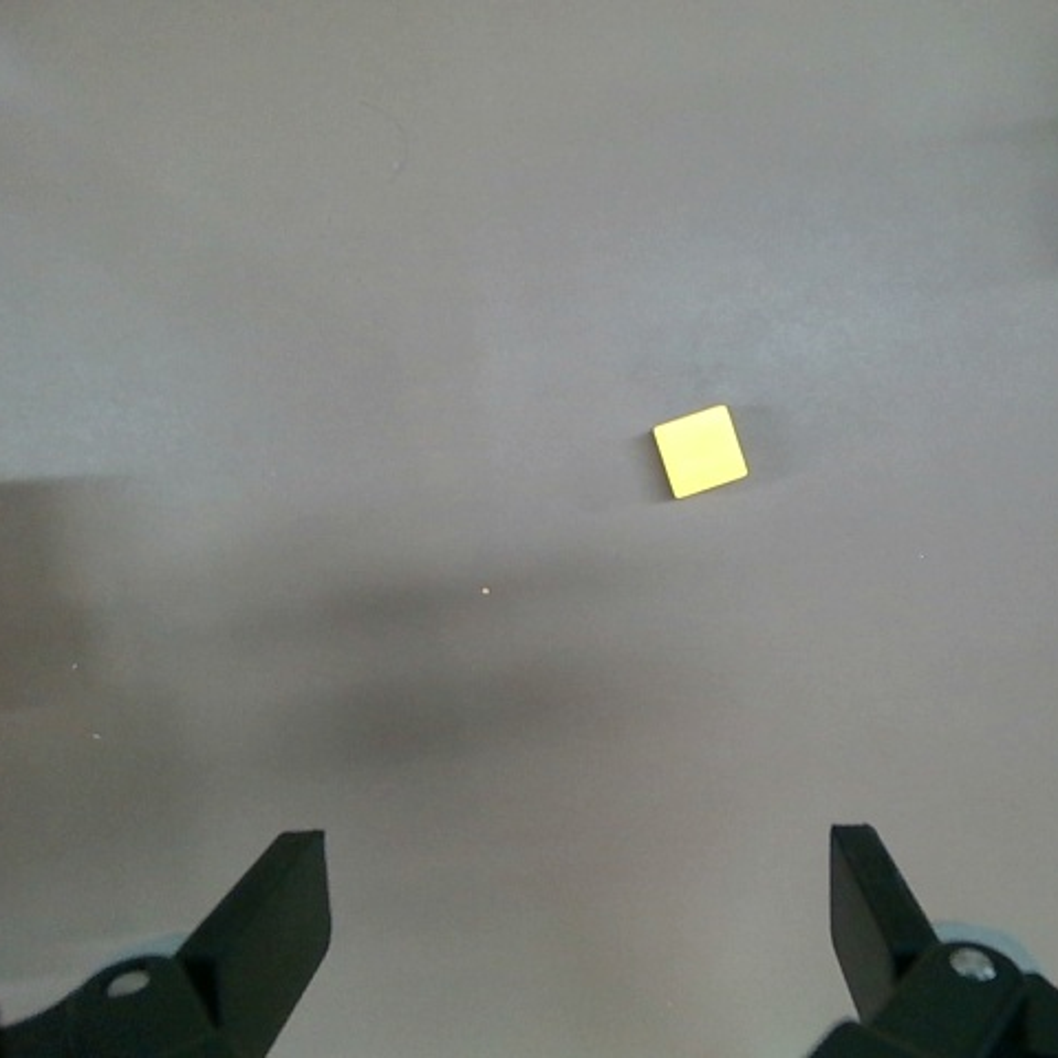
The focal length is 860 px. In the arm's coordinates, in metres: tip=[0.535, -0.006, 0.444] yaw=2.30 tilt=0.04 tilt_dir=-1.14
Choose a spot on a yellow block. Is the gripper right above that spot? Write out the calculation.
Yellow block: pixel (702, 452)
Going straight down, the gripper lands at: (641, 551)
Error right in the image ~ 0.041 m
Error up in the image ~ 0.070 m
Image right, in the arm's axes = (cos(yaw), sin(yaw)) = (cos(2.30), sin(2.30)) = (-0.666, 0.746)
Image up, in the arm's axes = (-sin(yaw), cos(yaw)) = (-0.746, -0.666)
Move = error right * image right + error up * image up = 0.041 * (-0.666, 0.746) + 0.070 * (-0.746, -0.666) = (-0.080, -0.016) m
New position = tip + move = (0.535, -0.006) + (-0.080, -0.016) = (0.455, -0.022) m
Distance to move = sqrt((-0.080)**2 + (-0.016)**2) = 0.082 m
Lined up (within 0.02 m)? 0.082 >= 0.02, so no
